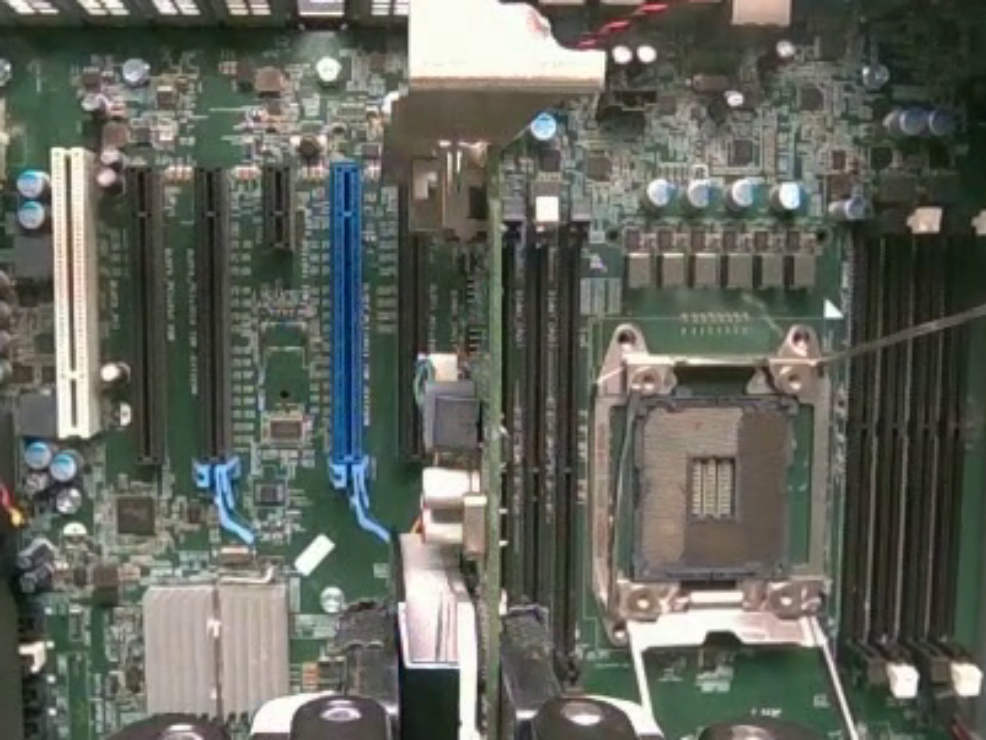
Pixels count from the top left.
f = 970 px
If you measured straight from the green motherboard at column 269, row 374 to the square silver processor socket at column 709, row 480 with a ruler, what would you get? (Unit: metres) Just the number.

0.143

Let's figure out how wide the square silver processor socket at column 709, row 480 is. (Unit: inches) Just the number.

3.1

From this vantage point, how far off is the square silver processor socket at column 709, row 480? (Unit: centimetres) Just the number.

30.8

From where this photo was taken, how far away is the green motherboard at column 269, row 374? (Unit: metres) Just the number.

0.301

